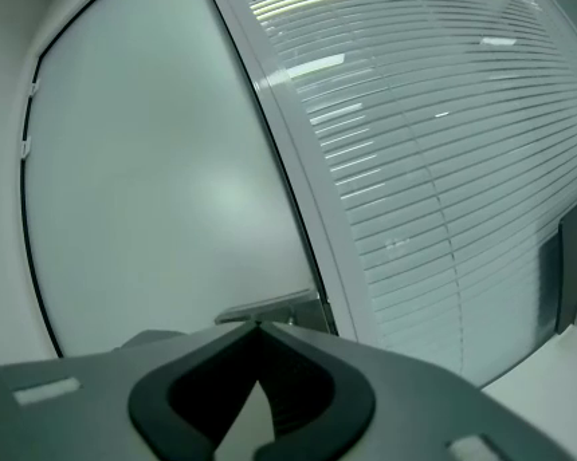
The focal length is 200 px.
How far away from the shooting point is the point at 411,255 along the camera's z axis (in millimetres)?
271

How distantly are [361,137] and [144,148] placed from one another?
37.6cm

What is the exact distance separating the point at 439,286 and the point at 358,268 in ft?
0.451

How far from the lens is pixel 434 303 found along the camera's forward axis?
0.270m

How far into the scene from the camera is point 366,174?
27.0 cm

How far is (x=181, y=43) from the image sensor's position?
291 millimetres

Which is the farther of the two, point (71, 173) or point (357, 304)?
point (71, 173)

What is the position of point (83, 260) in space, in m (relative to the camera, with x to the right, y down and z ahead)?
(-0.474, 0.076, 0.332)

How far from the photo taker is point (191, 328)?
0.312 m

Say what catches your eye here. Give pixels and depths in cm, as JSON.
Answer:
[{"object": "handle", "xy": [270, 314], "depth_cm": 27.6}]

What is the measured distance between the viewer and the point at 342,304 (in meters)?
0.265

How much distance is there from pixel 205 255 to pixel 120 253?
20.1 centimetres

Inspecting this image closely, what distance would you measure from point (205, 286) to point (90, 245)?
0.312 meters

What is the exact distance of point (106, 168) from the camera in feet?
1.035

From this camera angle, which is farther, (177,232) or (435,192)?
(177,232)

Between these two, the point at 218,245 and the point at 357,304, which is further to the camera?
the point at 218,245

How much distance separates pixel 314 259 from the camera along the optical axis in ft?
0.910

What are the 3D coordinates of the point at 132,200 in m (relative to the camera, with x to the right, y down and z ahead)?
(-0.293, -0.057, 0.312)
